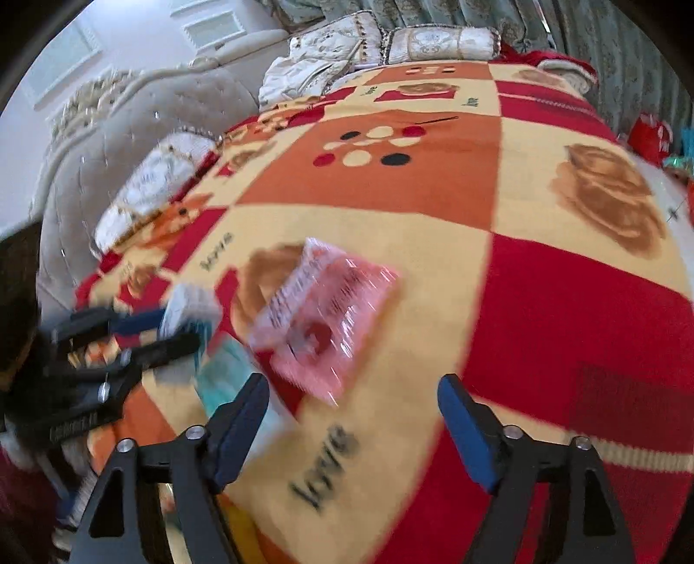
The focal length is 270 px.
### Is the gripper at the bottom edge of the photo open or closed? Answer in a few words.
It is open.

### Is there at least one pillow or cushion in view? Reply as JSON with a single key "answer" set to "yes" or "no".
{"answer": "yes"}

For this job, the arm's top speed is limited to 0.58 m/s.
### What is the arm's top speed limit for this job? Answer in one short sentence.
The arm's top speed is limited to 0.58 m/s.

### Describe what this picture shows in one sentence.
A gripper reaches over a bed with a red, orange and cream patchwork cover, on which a shiny pink packet and a few other small items lie, while another black gripper shows at the left.

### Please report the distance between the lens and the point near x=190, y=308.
about 14 cm

